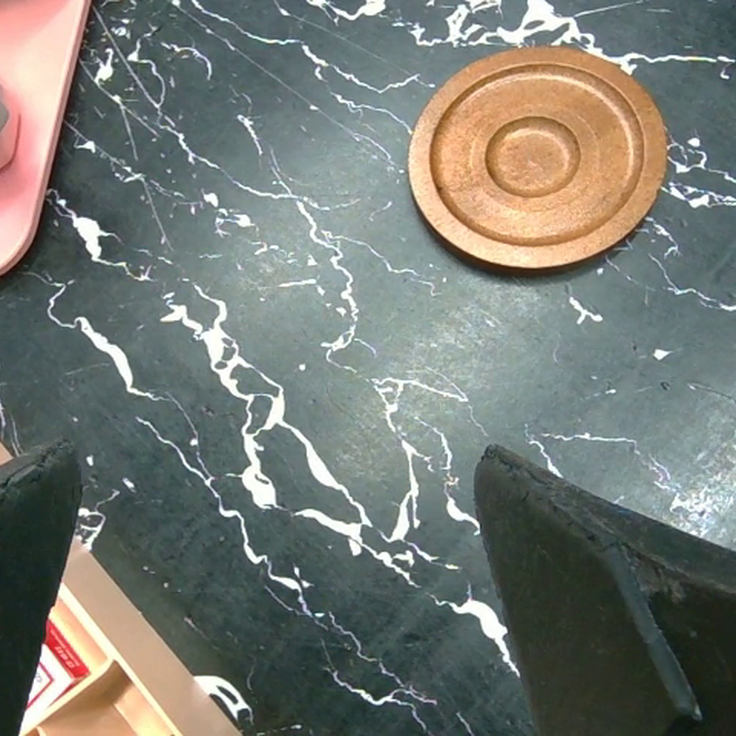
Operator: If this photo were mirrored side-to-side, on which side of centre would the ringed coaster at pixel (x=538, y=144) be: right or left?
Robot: left
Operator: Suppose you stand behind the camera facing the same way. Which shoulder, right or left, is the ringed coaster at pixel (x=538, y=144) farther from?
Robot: left
